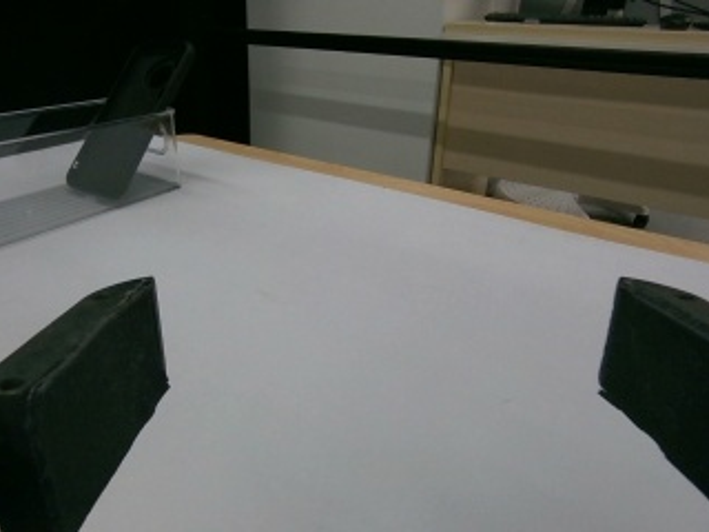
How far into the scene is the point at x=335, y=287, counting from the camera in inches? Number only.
12.2

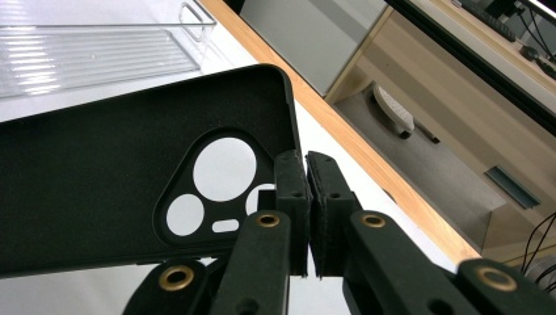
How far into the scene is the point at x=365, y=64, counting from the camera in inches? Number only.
56.7

